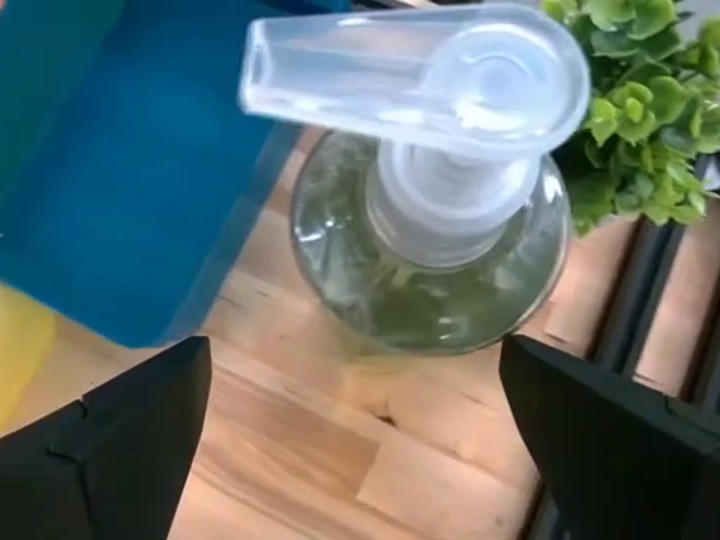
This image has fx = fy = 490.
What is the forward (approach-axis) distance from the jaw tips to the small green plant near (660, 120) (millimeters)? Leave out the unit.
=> 87
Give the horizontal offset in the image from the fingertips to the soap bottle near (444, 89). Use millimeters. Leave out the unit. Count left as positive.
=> -14
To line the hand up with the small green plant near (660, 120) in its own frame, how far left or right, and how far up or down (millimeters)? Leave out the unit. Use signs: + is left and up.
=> (-115, 46)
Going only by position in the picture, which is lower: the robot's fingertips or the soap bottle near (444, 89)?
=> the robot's fingertips
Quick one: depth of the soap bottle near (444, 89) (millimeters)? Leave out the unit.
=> 91
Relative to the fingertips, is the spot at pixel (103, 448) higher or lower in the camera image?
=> lower
